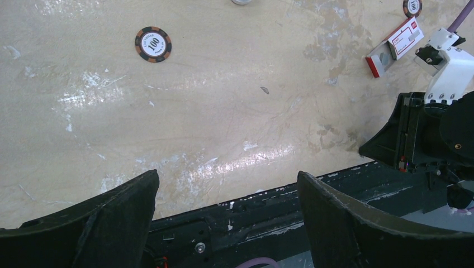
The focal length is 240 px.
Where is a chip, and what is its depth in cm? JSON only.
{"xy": [152, 39], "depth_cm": 27.4}
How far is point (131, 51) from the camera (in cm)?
27.0
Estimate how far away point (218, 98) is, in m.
0.31
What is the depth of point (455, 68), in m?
0.27
